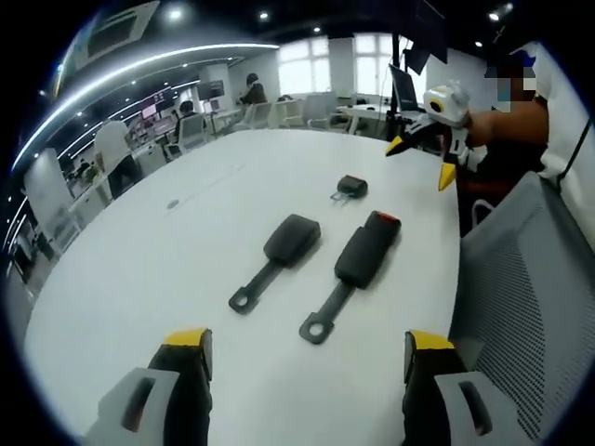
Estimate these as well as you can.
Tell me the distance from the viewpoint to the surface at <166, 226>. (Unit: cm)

The depth is 33.5 centimetres.

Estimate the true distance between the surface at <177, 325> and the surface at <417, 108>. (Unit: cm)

Around 119.3 centimetres.

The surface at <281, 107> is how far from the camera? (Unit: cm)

About 250.6 centimetres.

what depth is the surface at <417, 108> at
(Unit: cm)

I'd estimate 73.5 centimetres.

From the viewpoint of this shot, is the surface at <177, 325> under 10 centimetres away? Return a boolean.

False

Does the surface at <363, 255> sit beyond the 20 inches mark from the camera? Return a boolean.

False

